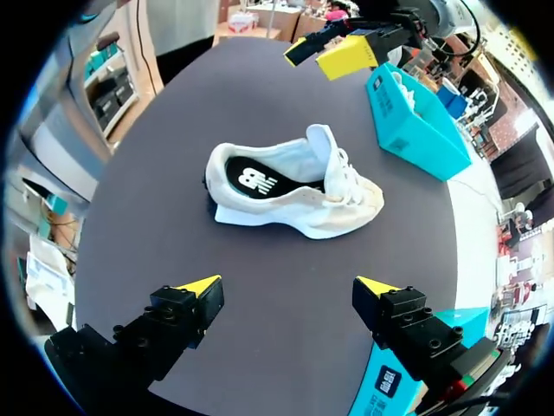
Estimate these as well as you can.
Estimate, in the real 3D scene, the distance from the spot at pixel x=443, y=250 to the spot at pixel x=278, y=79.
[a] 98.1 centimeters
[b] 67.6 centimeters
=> [b]
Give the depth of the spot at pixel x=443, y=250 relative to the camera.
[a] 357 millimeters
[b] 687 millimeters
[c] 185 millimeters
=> [a]
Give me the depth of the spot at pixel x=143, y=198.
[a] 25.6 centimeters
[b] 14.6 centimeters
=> [a]
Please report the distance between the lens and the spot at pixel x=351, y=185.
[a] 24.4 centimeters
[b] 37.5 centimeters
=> [a]
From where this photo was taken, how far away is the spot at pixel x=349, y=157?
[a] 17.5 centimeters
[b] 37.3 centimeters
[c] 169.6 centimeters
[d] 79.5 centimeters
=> [b]
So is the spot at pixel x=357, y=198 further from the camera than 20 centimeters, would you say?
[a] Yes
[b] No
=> [a]
